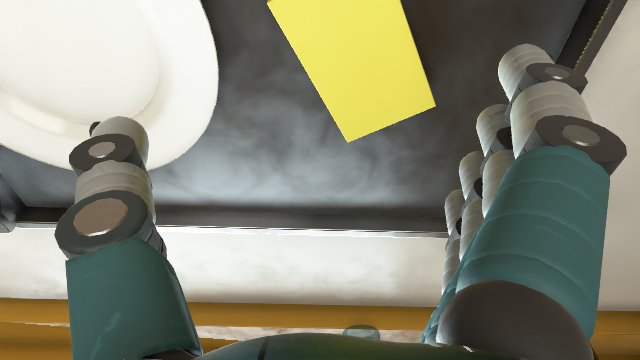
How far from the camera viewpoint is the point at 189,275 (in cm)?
52.7

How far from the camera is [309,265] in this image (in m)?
0.507

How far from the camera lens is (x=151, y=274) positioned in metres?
0.084

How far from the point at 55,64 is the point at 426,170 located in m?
0.354

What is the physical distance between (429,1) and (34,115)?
1.164ft

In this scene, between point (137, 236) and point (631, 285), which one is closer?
point (137, 236)

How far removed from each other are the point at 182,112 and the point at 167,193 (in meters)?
0.128

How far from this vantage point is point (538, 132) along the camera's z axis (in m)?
0.075

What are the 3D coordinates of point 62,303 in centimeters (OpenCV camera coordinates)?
(-42.6, 20.4, 57.2)

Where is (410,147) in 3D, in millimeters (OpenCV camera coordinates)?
(91, -33, 349)

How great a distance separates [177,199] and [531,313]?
0.405 m

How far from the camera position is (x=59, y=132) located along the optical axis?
32.4 centimetres

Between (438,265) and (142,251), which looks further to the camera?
(438,265)

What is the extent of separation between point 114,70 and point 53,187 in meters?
0.190

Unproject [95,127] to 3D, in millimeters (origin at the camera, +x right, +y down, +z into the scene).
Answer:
(-88, -21, 136)

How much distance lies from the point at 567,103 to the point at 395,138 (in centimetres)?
25.8

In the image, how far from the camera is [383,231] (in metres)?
0.402

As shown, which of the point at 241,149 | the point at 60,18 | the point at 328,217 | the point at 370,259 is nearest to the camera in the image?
the point at 60,18

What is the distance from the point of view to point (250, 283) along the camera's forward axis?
0.541 metres

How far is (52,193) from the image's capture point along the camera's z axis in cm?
39.6

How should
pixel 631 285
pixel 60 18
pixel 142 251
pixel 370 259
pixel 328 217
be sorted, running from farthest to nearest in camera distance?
1. pixel 631 285
2. pixel 370 259
3. pixel 328 217
4. pixel 60 18
5. pixel 142 251

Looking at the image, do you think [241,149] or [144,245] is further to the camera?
[241,149]

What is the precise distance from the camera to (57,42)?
0.275 metres
